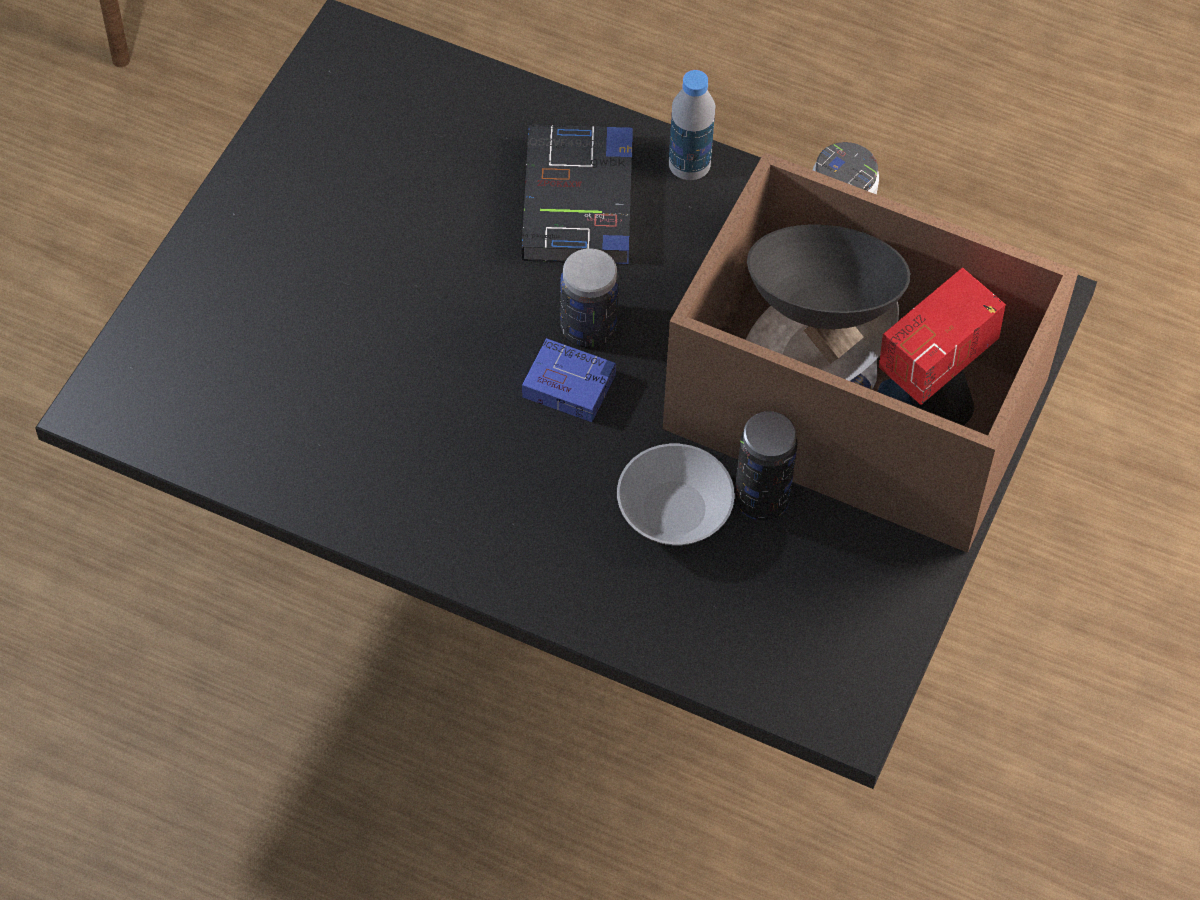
Depth check: is the book at column 577, row 192 in front of point column 1051, row 408 from the camera's point of view? Answer in JSON.
Answer: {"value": true}
What distance is the box at column 569, row 380 from the camera at, in feet? Answer in JSON.
Answer: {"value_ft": 10.2}
The bowl at column 675, row 494 — depth, in feet? Answer in JSON.
Answer: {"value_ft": 10.0}
What's the z-distance of point column 904, row 523 from the camera, in feet? Answer in JSON.
Answer: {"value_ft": 10.0}
I'd like the distance from the camera to point column 783, row 812. Report lengths in feet. Answer in JSON.
Answer: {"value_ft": 11.8}
Estimate the camera's range to point column 107, row 138. Report lengths in feet. Answer in JSON.
Answer: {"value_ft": 13.7}
